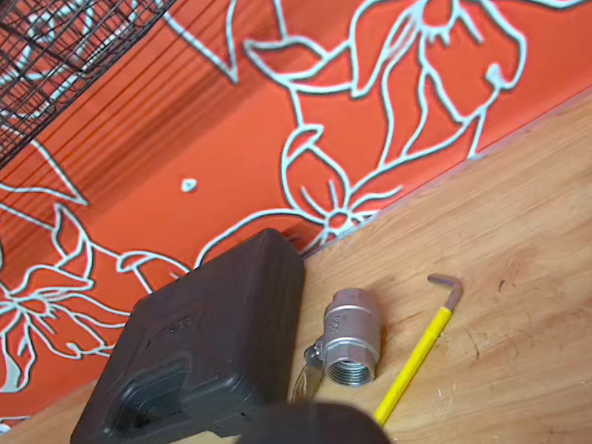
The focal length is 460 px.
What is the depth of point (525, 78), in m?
0.448
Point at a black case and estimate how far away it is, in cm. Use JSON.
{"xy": [196, 368], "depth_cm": 39.8}
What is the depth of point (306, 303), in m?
0.480
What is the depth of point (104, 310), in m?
0.653
